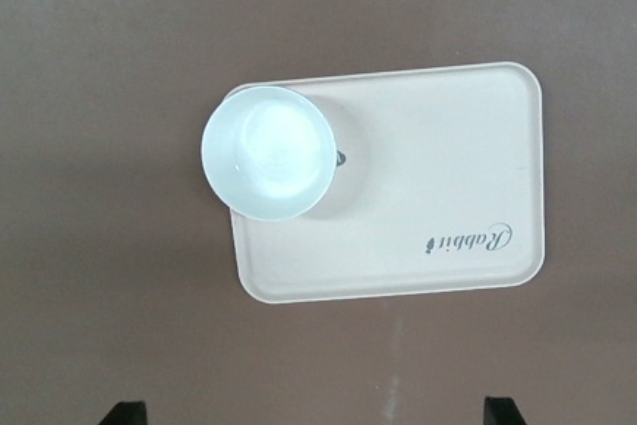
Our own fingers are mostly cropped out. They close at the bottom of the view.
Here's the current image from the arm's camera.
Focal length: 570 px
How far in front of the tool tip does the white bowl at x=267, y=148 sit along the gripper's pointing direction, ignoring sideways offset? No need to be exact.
15 inches

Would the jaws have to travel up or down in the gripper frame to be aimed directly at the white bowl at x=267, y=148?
up

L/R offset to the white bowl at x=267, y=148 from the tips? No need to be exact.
3 inches to the left

